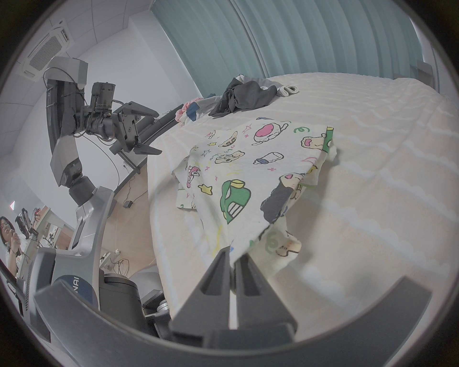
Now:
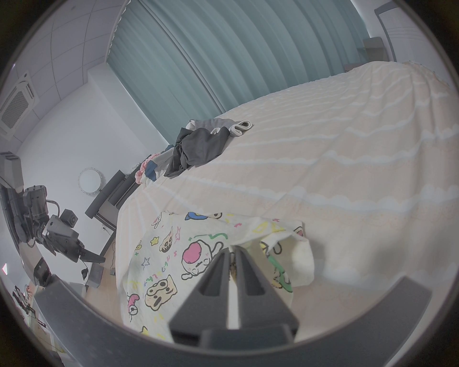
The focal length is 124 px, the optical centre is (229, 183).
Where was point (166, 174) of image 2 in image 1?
[210, 114]
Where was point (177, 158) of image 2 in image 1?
[225, 102]
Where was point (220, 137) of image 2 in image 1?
[269, 93]
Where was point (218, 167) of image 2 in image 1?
[266, 112]
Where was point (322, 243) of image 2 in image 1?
[339, 150]
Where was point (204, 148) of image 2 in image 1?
[254, 97]
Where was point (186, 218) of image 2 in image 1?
[257, 119]
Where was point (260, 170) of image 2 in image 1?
[302, 116]
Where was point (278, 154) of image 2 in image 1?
[318, 111]
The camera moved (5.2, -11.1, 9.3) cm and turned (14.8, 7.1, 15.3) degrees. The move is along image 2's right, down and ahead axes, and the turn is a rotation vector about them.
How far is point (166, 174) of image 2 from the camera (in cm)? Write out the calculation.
Match in image 1: (210, 114)
Lens distortion: too large to triangulate
Depth ~ 52.1 cm
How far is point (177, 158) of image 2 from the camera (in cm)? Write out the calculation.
Match in image 1: (225, 102)
Lens distortion: too large to triangulate
Depth ~ 51.8 cm
